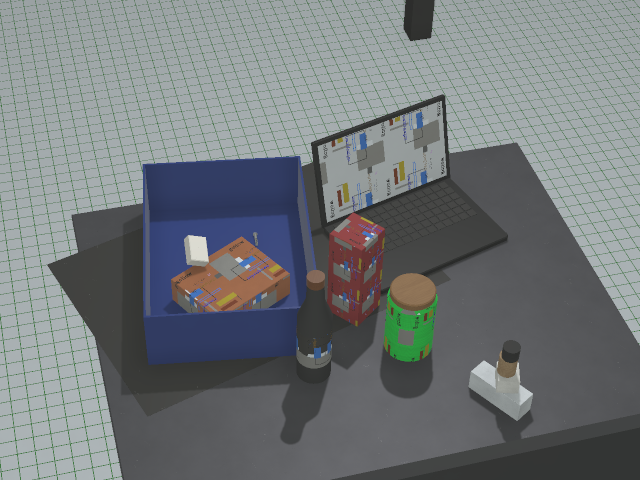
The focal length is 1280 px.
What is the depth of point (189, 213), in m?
2.497
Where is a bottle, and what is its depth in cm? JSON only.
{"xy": [314, 332], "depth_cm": 210.3}
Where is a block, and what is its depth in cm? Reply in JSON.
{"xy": [500, 400], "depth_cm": 214.7}
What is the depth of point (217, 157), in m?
3.913
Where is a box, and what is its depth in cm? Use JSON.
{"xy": [355, 268], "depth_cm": 219.8}
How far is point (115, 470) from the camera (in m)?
3.058
